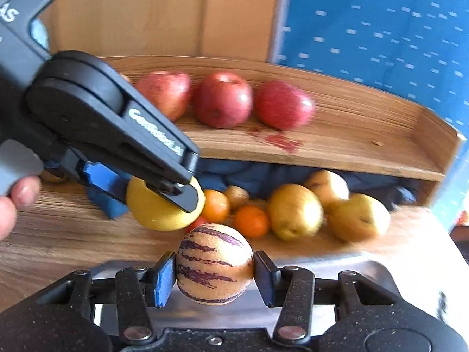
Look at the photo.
The yellow fruit near (295, 210) has a depth from the camera of 23.2 centimetres.
Side to side, the width of the dark red apple near (222, 100) is about 6.5 centimetres.
Relative to the camera, the brighter red apple near (168, 89) sits at a depth of 25.7 centimetres.
